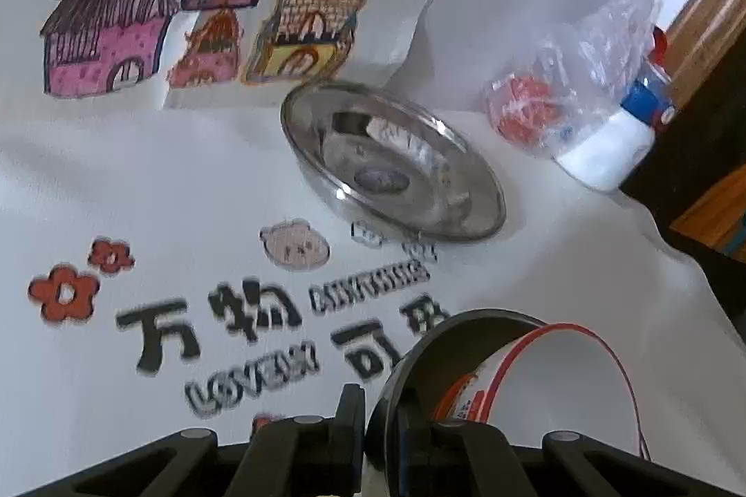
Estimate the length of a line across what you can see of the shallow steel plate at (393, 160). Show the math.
True size ≈ 15.8 cm
Opposite edges: (280, 116), (505, 218)
Size in the image = √((505 − 280)² + (218 − 116)²) = 247 px
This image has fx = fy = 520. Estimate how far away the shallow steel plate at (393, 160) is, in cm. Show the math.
Depth = focal length × true size ÷ size in the image = 520 × 15.8 ÷ 247 = 33.3 cm
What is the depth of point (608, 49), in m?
0.43
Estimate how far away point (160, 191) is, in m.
0.25
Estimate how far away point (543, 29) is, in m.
0.47
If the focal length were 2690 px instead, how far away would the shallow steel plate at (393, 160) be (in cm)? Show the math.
Depth = focal length × true size ÷ size in the image = 2690 × 15.8 ÷ 247 = 172.1 cm
